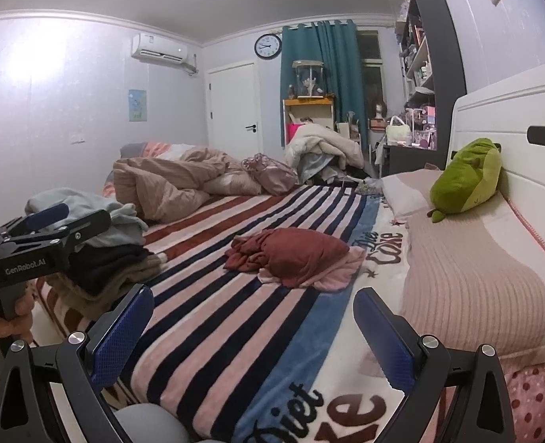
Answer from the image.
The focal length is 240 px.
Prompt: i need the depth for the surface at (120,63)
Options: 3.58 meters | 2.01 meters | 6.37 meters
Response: 2.01 meters

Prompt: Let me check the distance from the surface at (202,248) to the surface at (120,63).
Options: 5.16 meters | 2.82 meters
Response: 2.82 meters

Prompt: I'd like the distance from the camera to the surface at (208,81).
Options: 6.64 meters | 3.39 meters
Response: 3.39 meters

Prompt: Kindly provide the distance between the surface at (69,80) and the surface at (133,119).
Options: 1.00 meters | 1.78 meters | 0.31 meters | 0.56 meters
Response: 1.00 meters

